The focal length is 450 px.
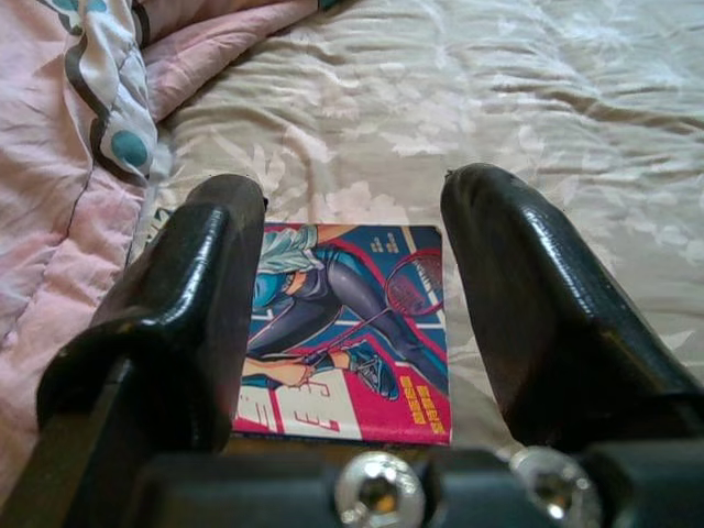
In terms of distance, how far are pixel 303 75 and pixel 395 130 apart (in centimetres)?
12.1

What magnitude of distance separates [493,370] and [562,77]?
0.503 meters

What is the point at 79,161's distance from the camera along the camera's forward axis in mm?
309

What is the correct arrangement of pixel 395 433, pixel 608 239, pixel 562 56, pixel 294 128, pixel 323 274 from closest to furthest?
pixel 395 433
pixel 323 274
pixel 608 239
pixel 294 128
pixel 562 56

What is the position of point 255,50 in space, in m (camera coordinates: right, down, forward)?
(-0.100, -0.225, 0.466)

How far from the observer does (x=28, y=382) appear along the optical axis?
232mm

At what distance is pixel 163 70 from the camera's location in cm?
39.7

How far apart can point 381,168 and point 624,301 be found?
12.96 inches

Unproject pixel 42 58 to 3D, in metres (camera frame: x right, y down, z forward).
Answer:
(-0.240, -0.158, 0.341)

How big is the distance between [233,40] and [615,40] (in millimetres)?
457

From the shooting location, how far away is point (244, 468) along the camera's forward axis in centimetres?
4.9

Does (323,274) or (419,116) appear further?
(419,116)

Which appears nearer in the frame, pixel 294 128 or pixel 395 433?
pixel 395 433

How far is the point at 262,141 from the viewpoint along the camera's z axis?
0.389m

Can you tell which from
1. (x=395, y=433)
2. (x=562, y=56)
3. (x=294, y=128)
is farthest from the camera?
(x=562, y=56)

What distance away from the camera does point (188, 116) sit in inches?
15.89

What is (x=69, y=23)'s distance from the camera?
1.451 ft

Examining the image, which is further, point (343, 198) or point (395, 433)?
point (343, 198)

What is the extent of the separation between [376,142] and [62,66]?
0.256 meters

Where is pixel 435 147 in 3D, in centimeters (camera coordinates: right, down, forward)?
(7.9, -10.2, 39.8)

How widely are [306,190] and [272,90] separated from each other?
0.140m

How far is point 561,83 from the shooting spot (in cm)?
47.1

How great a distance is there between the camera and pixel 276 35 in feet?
1.596
